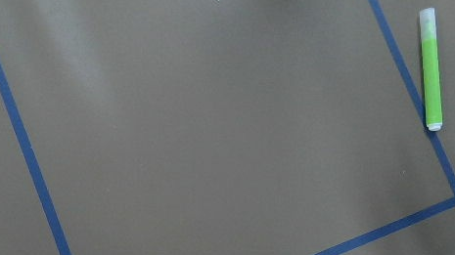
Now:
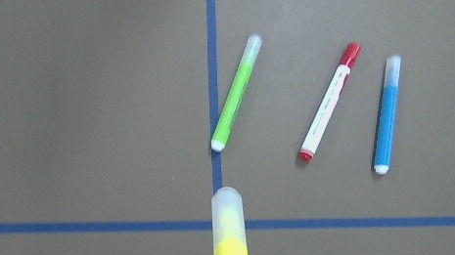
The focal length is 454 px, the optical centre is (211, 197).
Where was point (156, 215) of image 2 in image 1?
[405, 212]
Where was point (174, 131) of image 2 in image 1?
[388, 127]
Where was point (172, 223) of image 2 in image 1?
[422, 213]
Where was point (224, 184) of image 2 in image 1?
[451, 160]
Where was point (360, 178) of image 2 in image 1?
out of view
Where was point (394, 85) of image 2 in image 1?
out of view
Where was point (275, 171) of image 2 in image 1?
out of view
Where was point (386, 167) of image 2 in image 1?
out of view
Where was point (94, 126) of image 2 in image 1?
[316, 150]
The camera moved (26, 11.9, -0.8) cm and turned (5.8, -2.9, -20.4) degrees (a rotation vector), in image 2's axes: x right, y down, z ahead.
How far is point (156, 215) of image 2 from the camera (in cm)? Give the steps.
Same point in image 1: (405, 212)
Lens distortion: small
Corrected for the turn = (405, 212) rotated by (-5.8, 2.9, 20.4) degrees = (409, 332)
Parallax in x = 409 - 156 = 253 px
Pixels from centre = 409 - 211 = 198 px
Depth = (focal length * move right - pixels from centre * move ahead) / parallax = (454 * 26 - 198 * (-0.8)) / 253 = (11804 - (-158.4)) / 253 = 11962.4 / 253 = 47.3 cm
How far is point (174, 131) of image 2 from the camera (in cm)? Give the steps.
Same point in image 1: (388, 127)
Lens distortion: small
Corrected for the turn = (388, 127) rotated by (-5.8, 2.9, 20.4) degrees = (419, 243)
Parallax in x = 419 - 174 = 245 px
Pixels from centre = 419 - 211 = 208 px
Depth = (focal length * move right - pixels from centre * move ahead) / parallax = (454 * 26 - 208 * (-0.8)) / 245 = (11804 - (-166.4)) / 245 = 11970.4 / 245 = 48.9 cm
